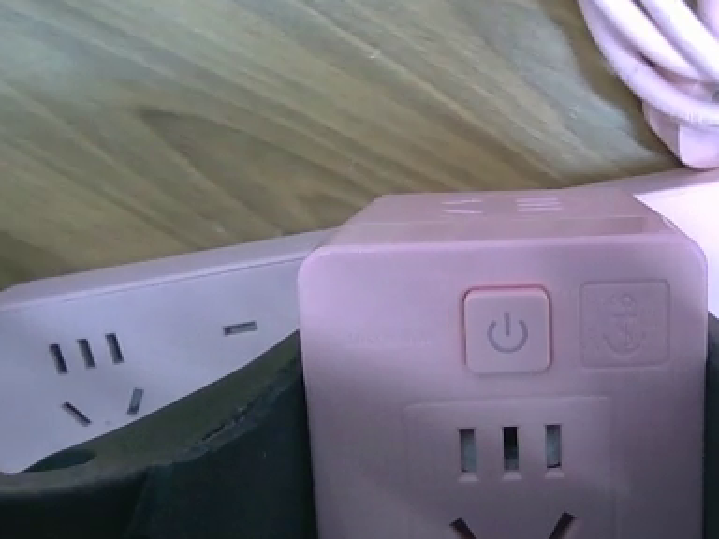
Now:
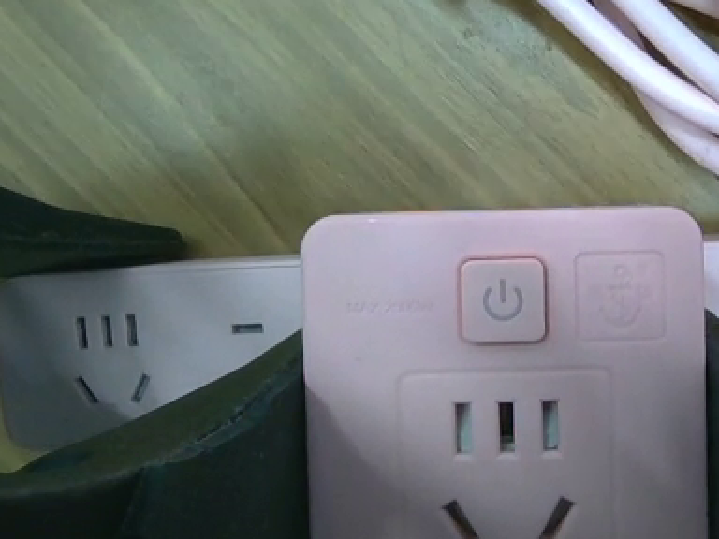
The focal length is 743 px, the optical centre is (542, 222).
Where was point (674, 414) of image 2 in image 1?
moved
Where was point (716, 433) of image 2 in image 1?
on the gripper
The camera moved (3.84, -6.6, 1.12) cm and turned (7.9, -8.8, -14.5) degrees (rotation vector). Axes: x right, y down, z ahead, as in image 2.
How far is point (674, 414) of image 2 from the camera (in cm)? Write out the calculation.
Same point in image 1: it moved, so can't triangulate
Depth ≈ 10.5 cm
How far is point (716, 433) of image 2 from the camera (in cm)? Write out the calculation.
Same point in image 1: it moves with the camera, so can't triangulate
Depth ≈ 10.7 cm
